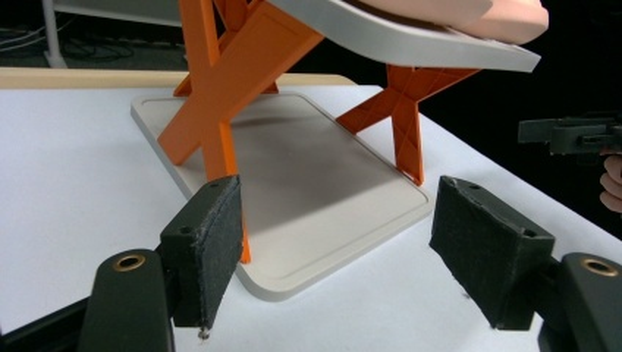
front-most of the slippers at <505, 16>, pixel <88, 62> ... slippers at <505, 16>
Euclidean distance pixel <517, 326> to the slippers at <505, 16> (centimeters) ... 19
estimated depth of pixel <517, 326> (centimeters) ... 7
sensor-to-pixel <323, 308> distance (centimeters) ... 22
